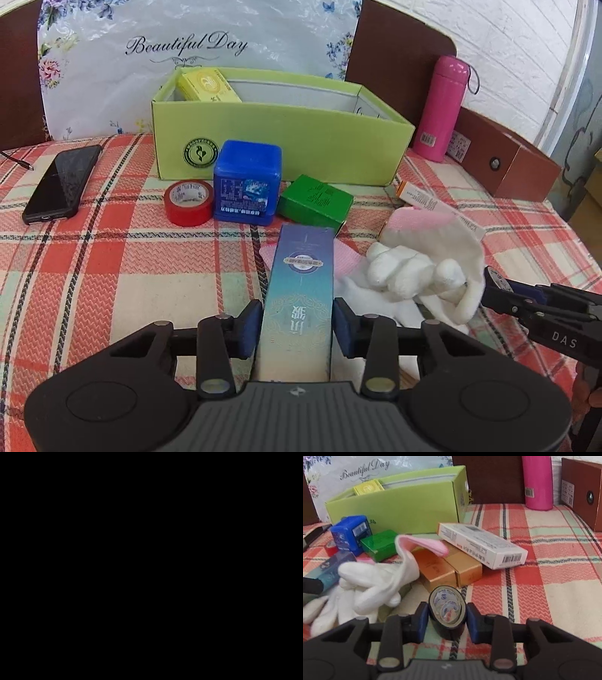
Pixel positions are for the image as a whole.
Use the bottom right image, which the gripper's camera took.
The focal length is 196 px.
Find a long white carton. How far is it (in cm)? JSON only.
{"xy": [482, 544], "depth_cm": 21.7}
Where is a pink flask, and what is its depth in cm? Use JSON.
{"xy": [535, 466], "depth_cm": 32.6}
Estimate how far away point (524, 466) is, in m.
0.352
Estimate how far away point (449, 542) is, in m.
0.265
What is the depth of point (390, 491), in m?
0.302
